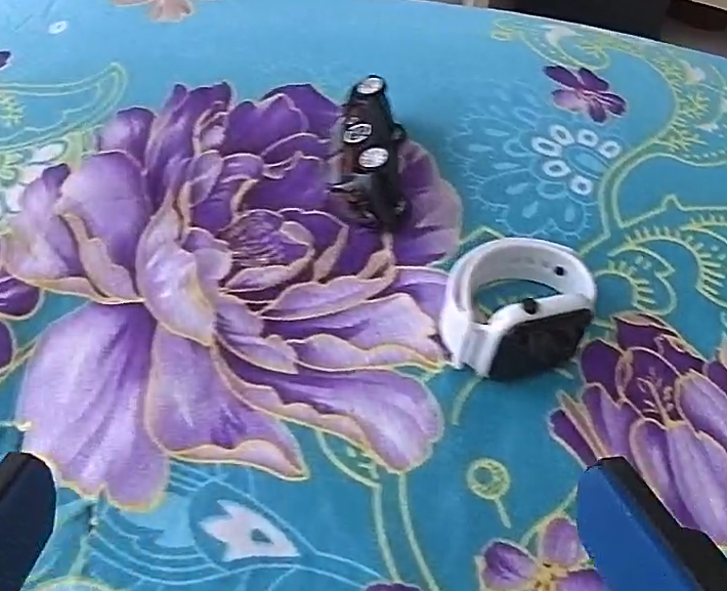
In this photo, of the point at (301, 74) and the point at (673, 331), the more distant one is the point at (301, 74).
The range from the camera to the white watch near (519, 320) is 19 centimeters.
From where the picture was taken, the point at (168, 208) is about 25 centimeters away.
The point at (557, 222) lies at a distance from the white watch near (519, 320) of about 8 centimeters.
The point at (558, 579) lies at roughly 17 centimeters from the camera.
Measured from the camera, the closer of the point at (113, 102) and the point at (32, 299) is the point at (32, 299).
